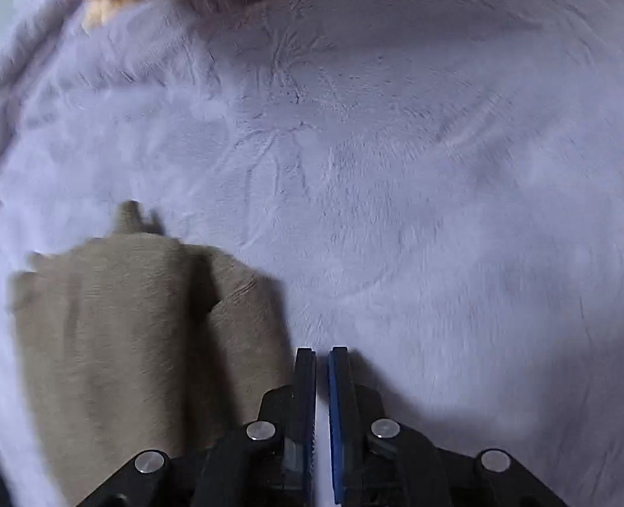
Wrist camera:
- How far do you reckon point (x=106, y=80) is from point (x=245, y=38)?
a) 366 millimeters
b) 227 millimeters
c) 141 millimeters
- c) 141 millimeters
- How far does the camera sit from point (x=24, y=304)?
a) 299 millimeters
b) 205 millimeters
c) 140 millimeters
d) 96 millimeters
- b) 205 millimeters
- Which object lies further away from the lens, point (x=245, y=38) or point (x=40, y=120)?
a) point (x=40, y=120)
b) point (x=245, y=38)
- a) point (x=40, y=120)
- Could you estimate how far point (x=406, y=299) is from the camera?
a) 114 millimeters
b) 53 millimeters
- a) 114 millimeters
- Tell me if point (x=333, y=90) is nearer to the camera than 300 millimeters.
a) No
b) Yes
- b) Yes
